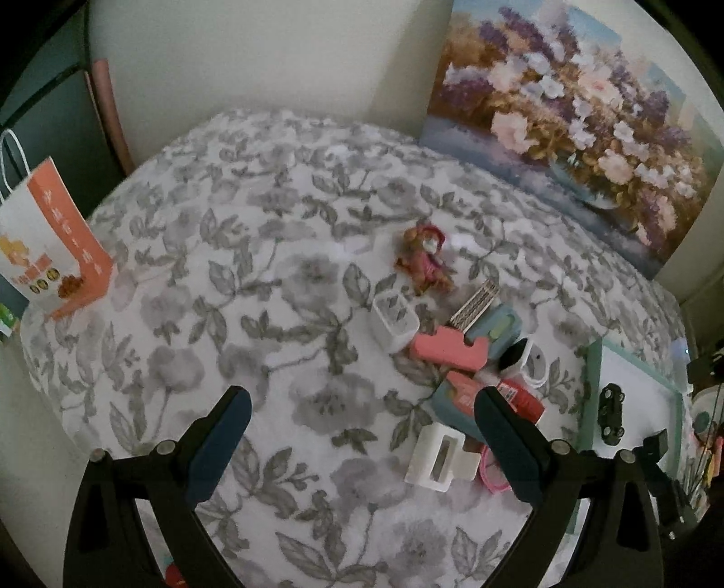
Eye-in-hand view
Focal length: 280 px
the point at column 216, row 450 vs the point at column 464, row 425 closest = the point at column 216, row 450
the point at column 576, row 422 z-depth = 22.1 cm
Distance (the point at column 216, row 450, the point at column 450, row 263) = 29.4 cm
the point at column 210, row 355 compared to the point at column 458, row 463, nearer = the point at column 458, row 463
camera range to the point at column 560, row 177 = 35.3 cm
